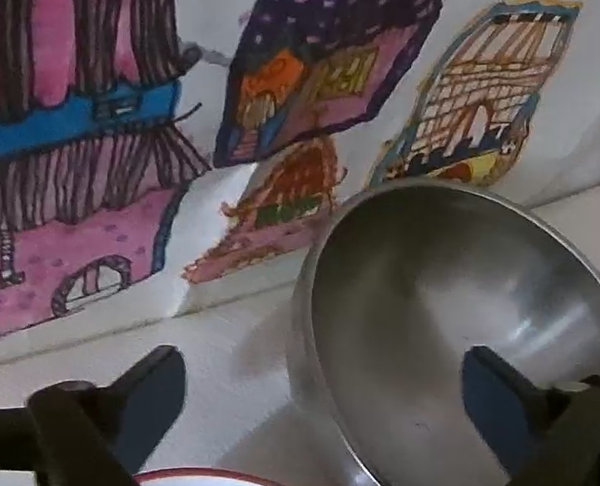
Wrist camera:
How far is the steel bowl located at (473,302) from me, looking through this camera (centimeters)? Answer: 20.2 centimeters
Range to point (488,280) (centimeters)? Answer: 20.5 centimeters
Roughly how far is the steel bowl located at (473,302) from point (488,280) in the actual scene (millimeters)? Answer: 10 millimeters
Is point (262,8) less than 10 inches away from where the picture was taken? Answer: yes
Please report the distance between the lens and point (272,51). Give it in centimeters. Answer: 12.4 centimeters
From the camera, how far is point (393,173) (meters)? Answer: 0.193 meters
